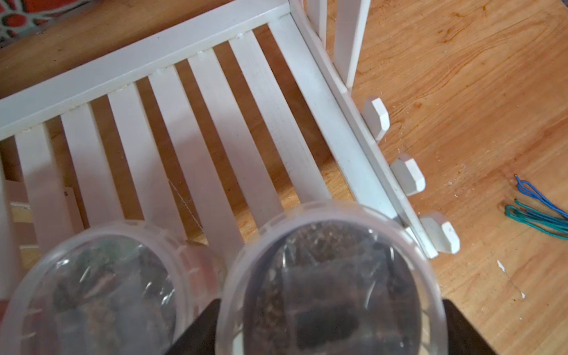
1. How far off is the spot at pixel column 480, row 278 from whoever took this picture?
Maybe 0.273m.
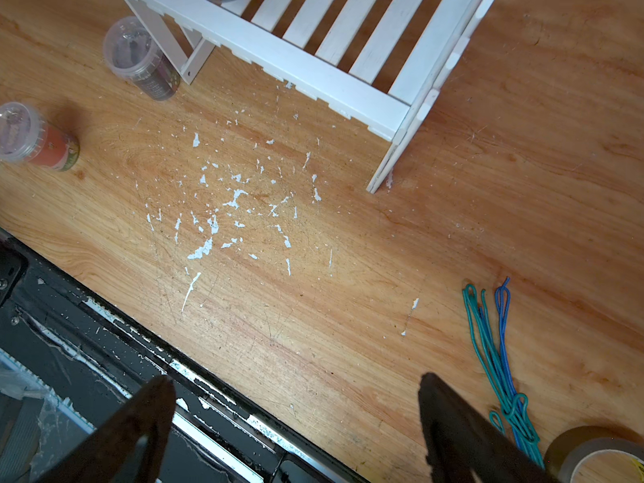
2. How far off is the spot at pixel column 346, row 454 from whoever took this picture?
Maybe 0.302m.
